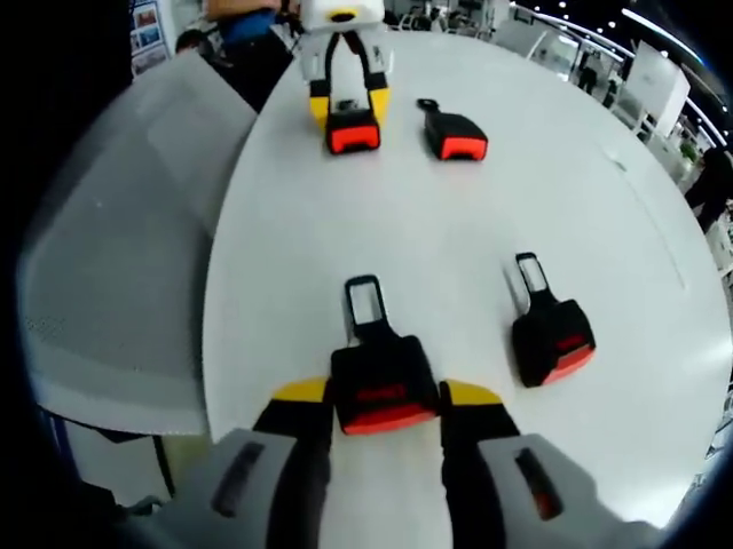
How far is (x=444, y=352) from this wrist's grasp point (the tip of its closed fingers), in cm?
4.2

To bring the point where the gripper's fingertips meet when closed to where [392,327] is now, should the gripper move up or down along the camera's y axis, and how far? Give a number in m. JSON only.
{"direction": "up", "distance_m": 0.032}

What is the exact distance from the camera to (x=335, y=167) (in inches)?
8.40

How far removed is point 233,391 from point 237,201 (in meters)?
0.18

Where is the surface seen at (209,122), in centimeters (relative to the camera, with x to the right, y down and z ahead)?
(-22.6, -20.9, 21.4)

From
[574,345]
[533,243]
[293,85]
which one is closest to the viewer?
[574,345]

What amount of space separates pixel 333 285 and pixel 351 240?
0.120 ft

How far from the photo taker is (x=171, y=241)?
0.512 feet

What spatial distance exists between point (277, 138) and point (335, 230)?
0.19 m

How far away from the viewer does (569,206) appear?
18.6 cm

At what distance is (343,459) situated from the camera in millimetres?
111

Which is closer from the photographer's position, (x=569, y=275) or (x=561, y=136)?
(x=569, y=275)

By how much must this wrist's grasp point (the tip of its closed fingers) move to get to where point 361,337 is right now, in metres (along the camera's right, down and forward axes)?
(-0.013, -0.029, 0.006)

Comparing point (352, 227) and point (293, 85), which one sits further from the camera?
point (293, 85)

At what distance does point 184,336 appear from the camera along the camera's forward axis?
5.76 inches

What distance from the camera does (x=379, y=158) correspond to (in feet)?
0.71

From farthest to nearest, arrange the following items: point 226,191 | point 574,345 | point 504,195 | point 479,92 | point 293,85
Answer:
point 293,85
point 479,92
point 226,191
point 504,195
point 574,345

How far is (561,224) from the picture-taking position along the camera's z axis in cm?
17.5

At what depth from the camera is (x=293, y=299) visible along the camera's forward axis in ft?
0.51

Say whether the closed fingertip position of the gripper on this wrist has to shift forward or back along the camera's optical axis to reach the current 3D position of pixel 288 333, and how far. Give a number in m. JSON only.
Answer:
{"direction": "forward", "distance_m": 0.020}

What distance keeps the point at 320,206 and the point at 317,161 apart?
0.218ft

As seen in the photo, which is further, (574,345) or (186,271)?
(186,271)

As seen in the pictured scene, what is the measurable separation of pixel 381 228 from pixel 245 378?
144mm

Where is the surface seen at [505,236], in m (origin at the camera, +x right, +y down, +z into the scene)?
(0.101, -0.034, 0.171)

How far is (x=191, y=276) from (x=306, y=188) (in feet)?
0.45

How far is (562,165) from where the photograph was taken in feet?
0.72

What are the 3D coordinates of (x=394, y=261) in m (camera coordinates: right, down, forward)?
(0.012, -0.012, 0.165)
